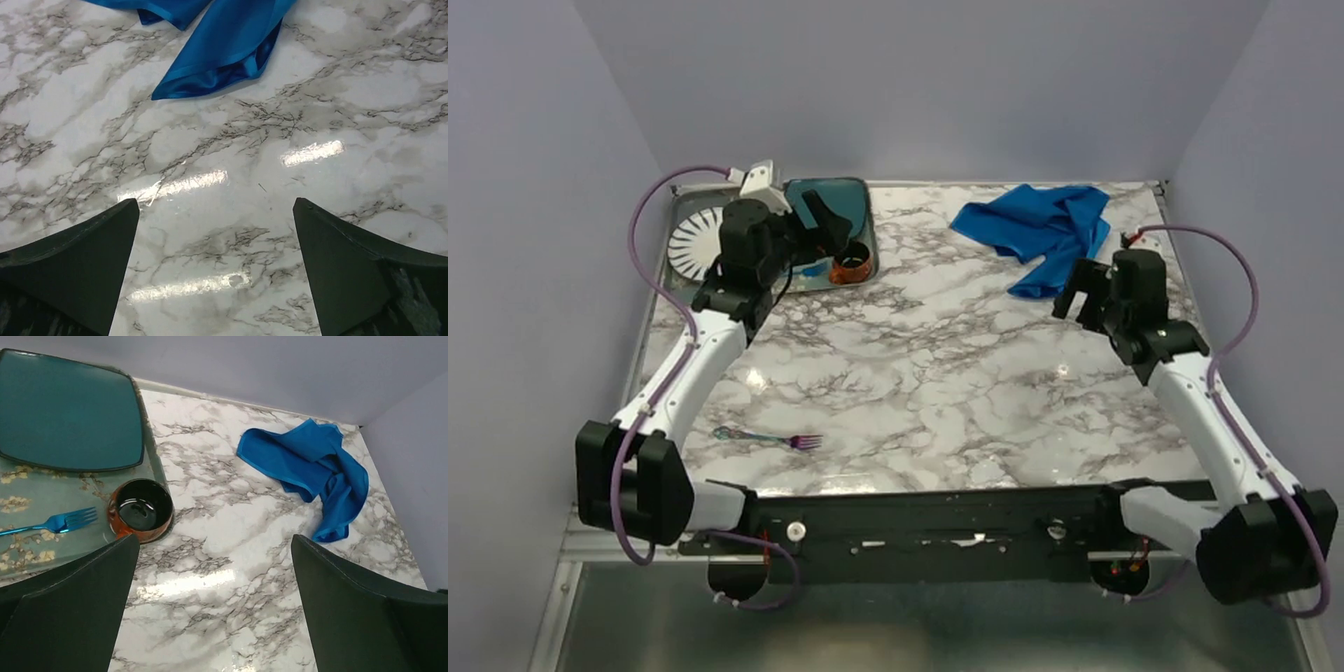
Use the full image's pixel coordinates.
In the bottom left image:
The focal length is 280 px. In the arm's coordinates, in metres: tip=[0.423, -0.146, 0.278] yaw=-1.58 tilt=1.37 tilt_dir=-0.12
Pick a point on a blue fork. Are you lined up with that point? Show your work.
Blue fork: pixel (52, 523)
Spot straight below the gripper: (126, 602)
Error right in the picture ≈ -0.105 m
Error up in the picture ≈ 0.085 m
Picture right, in the arm's axes = (cos(yaw), sin(yaw)) = (cos(-1.58), sin(-1.58)) = (-0.009, -1.000)
Picture up, in the arm's axes = (-sin(yaw), cos(yaw)) = (1.000, -0.009)
Move = error right × picture right + error up × picture up = -0.105 × (-0.009, -1.000) + 0.085 × (1.000, -0.009) = (0.086, 0.104) m
Goal = tip + move = (0.423, -0.146) + (0.086, 0.104) = (0.509, -0.042) m
Length of the move = √(0.086² + 0.104²) = 0.135 m
Lined up (within 0.02 m)? 0.135 ≥ 0.02, so no
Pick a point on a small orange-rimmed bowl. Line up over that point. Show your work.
Small orange-rimmed bowl: pixel (141, 510)
Spot straight below the gripper: (126, 602)
Error right in the picture ≈ -0.004 m
Error up in the picture ≈ 0.117 m
Picture right, in the arm's axes = (cos(yaw), sin(yaw)) = (cos(-1.58), sin(-1.58)) = (-0.009, -1.000)
Picture up, in the arm's axes = (-sin(yaw), cos(yaw)) = (1.000, -0.009)
Move = error right × picture right + error up × picture up = -0.004 × (-0.009, -1.000) + 0.117 × (1.000, -0.009) = (0.117, 0.003) m
Goal = tip + move = (0.423, -0.146) + (0.117, 0.003) = (0.540, -0.143) m
Length of the move = √(0.117² + 0.003²) = 0.117 m
Lined up before the move (within 0.02 m)? 0.117 ≥ 0.02, so no
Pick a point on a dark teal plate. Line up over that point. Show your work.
Dark teal plate: pixel (66, 413)
Spot straight below the gripper: (126, 602)
Error right in the picture ≈ -0.124 m
Error up in the picture ≈ 0.236 m
Picture right, in the arm's axes = (cos(yaw), sin(yaw)) = (cos(-1.58), sin(-1.58)) = (-0.009, -1.000)
Picture up, in the arm's axes = (-sin(yaw), cos(yaw)) = (1.000, -0.009)
Move = error right × picture right + error up × picture up = -0.124 × (-0.009, -1.000) + 0.236 × (1.000, -0.009) = (0.237, 0.122) m
Goal = tip + move = (0.423, -0.146) + (0.237, 0.122) = (0.660, -0.024) m
Length of the move = √(0.237² + 0.122²) = 0.267 m
Lined up before the move (within 0.02 m)? 0.267 ≥ 0.02, so no
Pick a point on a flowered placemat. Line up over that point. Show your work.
Flowered placemat: pixel (28, 494)
Spot straight below the gripper: (126, 602)
Error right in the picture ≈ -0.138 m
Error up in the picture ≈ 0.116 m
Picture right, in the arm's axes = (cos(yaw), sin(yaw)) = (cos(-1.58), sin(-1.58)) = (-0.009, -1.000)
Picture up, in the arm's axes = (-sin(yaw), cos(yaw)) = (1.000, -0.009)
Move = error right × picture right + error up × picture up = -0.138 × (-0.009, -1.000) + 0.116 × (1.000, -0.009) = (0.117, 0.137) m
Goal = tip + move = (0.423, -0.146) + (0.117, 0.137) = (0.540, -0.009) m
Length of the move = √(0.117² + 0.137²) = 0.180 m
Lined up before the move (within 0.02 m)? 0.180 ≥ 0.02, so no
